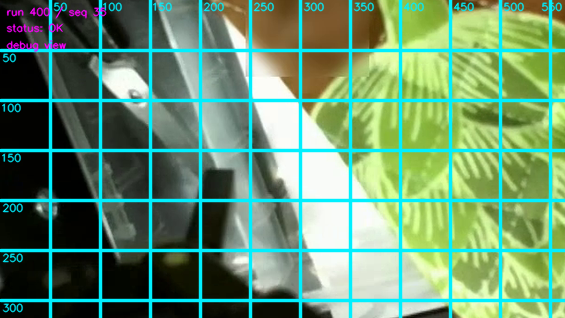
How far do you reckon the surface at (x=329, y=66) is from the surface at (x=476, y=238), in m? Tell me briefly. My estimate is 0.056 m.
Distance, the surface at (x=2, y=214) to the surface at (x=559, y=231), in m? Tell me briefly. It comes to 0.140 m.
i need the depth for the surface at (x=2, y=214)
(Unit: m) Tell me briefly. 0.178 m, roughly.
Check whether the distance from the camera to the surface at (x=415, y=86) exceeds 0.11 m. Yep.
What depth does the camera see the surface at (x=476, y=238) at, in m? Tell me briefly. The depth is 0.168 m.
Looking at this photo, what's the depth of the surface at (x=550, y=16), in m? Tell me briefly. 0.150 m or so.
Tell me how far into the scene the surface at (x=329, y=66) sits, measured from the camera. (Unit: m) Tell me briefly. Somewhere near 0.167 m.
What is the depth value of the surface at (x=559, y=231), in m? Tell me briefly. The surface at (x=559, y=231) sits about 0.162 m away.
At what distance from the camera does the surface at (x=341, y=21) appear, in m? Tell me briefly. 0.163 m or so.
